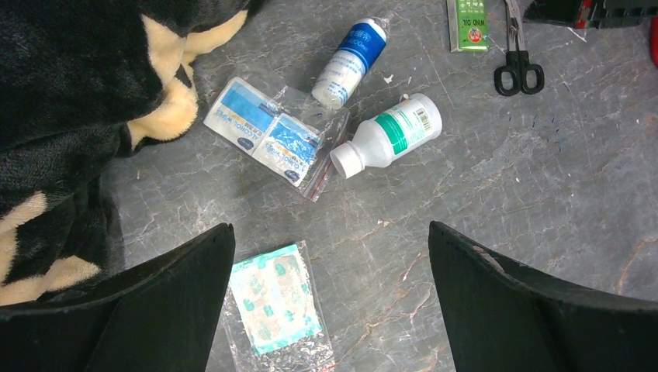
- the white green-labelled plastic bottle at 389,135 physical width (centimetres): 4.1
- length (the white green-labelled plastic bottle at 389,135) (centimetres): 10.4
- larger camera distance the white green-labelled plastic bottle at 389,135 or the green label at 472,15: green label
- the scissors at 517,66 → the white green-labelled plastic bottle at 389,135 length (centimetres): 19.1
